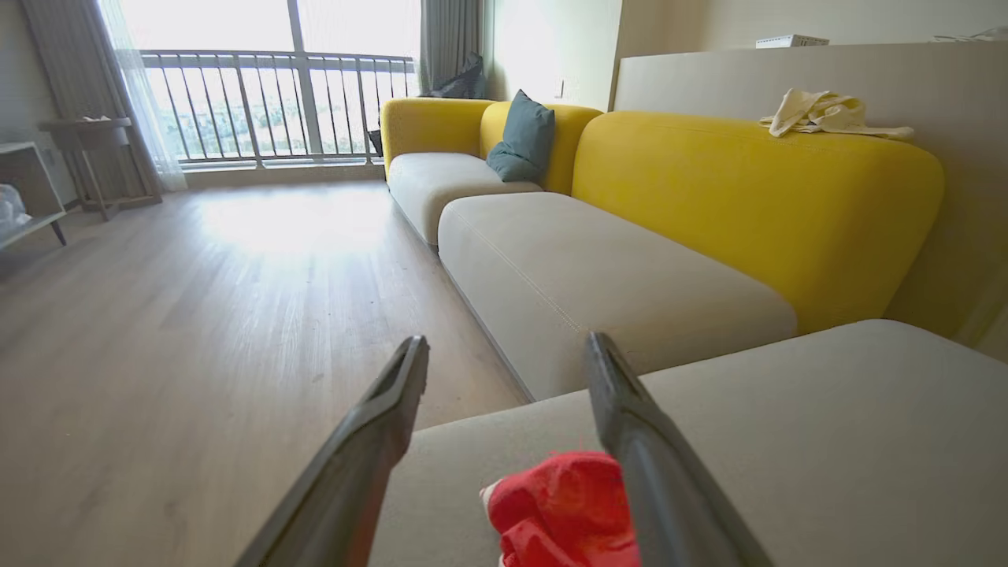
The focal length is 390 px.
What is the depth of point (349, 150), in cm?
342.0
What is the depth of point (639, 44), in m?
1.861
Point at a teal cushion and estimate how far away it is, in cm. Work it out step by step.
Pixel: (523, 138)
Opposite edges: (508, 182), (544, 106)
Size in pixels = sqrt((544 - 508)^2 + (182 - 106)^2) = 84 px
True size ≈ 35.7 cm
Distance = focal length * true size / size in pixels = 390 * 35.7 / 84 = 165.8 cm
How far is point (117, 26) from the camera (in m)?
2.340
